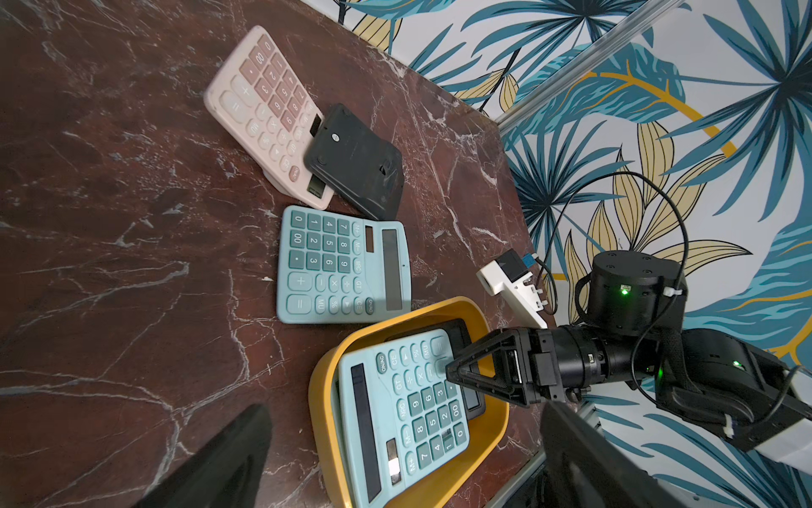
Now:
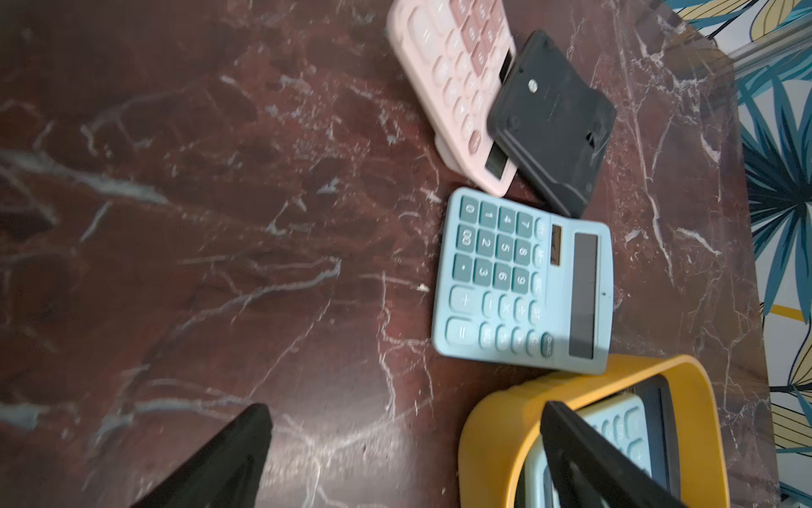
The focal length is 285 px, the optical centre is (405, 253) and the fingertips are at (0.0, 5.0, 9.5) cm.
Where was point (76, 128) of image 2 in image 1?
out of view
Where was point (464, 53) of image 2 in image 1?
[273, 117]
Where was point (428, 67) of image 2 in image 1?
[241, 125]
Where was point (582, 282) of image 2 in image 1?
[390, 260]
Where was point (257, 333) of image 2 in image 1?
[109, 324]
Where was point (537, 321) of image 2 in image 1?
[360, 290]
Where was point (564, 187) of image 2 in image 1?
[367, 200]
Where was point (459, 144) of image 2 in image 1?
[280, 174]
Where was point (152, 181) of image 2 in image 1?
out of view
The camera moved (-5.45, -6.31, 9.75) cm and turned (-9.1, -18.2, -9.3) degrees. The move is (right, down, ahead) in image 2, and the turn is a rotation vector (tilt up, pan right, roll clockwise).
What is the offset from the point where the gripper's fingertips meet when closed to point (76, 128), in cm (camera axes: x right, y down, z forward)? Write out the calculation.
Match in image 1: out of view, so can't triangulate
Depth ≈ 14.1 cm
Right of the camera ≈ -16.4 cm
Down from the camera ≈ -5.8 cm
From the fingertips = (right, down, depth) − fingertips = (-16.4, -5.8, 14.1) − (0.0, 5.0, 9.5) = (-16.4, -10.8, 4.6) cm
If I closed now, would that point be between the fingertips? no
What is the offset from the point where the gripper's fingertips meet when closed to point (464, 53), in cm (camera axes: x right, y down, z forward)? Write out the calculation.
Match in image 1: (273, 117)
Lens distortion: small
Without the rotation = (273, 117) rotated by (9.1, 18.2, 9.3) degrees = (391, 57)
Parallax in x = 391 − 464 = -73 px
Pixels from centre = 391 − 405 = -14 px
Depth = (focal length × move right − pixels from centre × move ahead) / parallax = (285 × (-5.45) − (-14) × 9.75) / (-73) = (-1553.25 − (-136.5)) / (-73) = -1416.75 / (-73) = 19.4 cm
Right of the camera ≈ 4.0 cm
Down from the camera ≈ -12.8 cm
From the fingertips = (right, down, depth) − fingertips = (4.0, -12.8, 19.4) − (0.0, 5.0, 9.5) = (4.0, -17.8, 9.9) cm
If I closed now, would that point be between the fingertips? no
